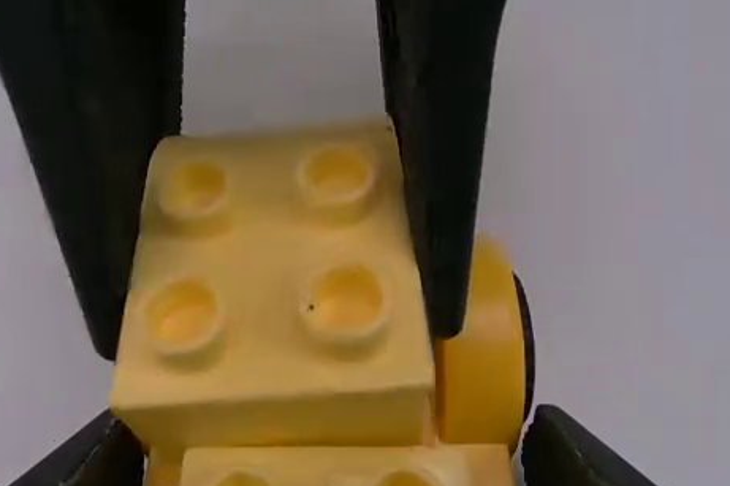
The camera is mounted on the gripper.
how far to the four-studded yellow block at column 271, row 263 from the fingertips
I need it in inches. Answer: 1.4 in
